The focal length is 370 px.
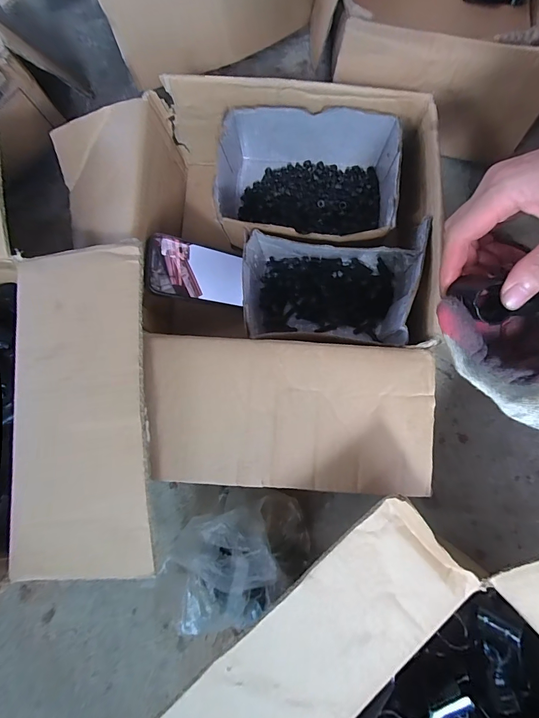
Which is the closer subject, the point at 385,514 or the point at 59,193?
the point at 385,514

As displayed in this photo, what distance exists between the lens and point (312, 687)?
1.012 feet

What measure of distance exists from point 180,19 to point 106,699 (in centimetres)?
85.5

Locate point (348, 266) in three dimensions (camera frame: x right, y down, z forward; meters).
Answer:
(0.105, -0.125, 0.474)

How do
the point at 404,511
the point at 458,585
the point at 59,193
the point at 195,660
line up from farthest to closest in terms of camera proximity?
the point at 59,193, the point at 195,660, the point at 458,585, the point at 404,511

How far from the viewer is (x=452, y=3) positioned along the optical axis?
533mm

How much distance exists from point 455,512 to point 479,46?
0.554m

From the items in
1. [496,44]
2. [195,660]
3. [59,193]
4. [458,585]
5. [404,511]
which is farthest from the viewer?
[59,193]

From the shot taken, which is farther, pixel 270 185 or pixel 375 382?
pixel 270 185

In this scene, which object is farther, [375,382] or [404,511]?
[375,382]

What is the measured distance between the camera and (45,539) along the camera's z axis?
0.344 metres

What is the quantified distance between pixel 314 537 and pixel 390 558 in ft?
0.590

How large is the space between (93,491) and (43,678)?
0.306 meters

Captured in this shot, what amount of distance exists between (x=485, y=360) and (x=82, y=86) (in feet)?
2.138

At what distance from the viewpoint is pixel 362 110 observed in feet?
1.323

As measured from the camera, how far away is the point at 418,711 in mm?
342

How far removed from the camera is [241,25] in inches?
19.42

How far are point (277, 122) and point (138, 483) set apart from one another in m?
0.423

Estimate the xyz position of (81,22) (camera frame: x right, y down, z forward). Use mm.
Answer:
(-307, -553, 568)

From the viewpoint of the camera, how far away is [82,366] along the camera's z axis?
344 mm

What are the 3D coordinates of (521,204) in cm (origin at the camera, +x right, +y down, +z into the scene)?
(16.0, -9.9, 22.1)

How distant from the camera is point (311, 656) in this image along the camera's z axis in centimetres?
30.3

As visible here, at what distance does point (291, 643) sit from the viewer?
0.296 meters
